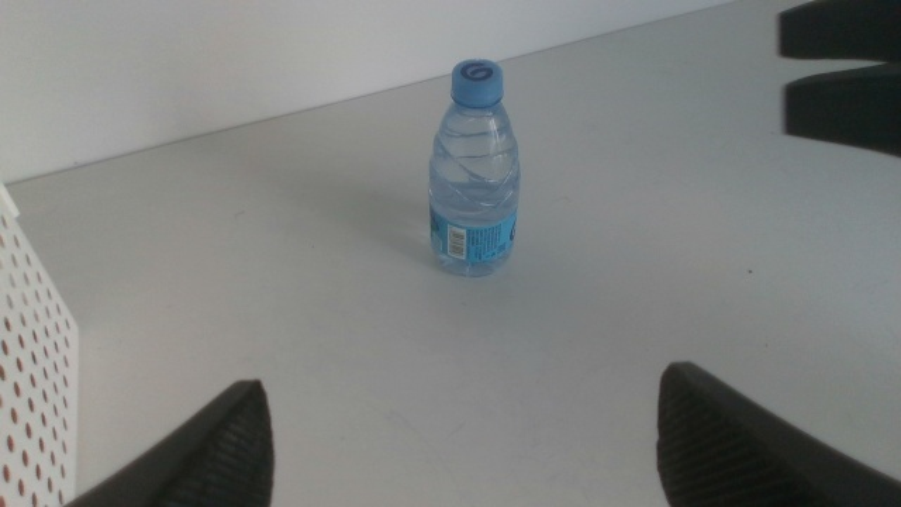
Operator: how far left right up down to get on the blue cap seen at 476,79
Use cm.
Robot: Right 1.2 centimeters, up 3.3 centimeters
Operator: How far does the TCP still need to travel forward to reach the level of the blue cap seen at 476,79? Use cm.
Robot: Roughly 29.1 centimeters
Operator: Determine whether the bottle seen at 473,166 is within 74 centimeters of the end-effector fingertips.
Robot: Yes
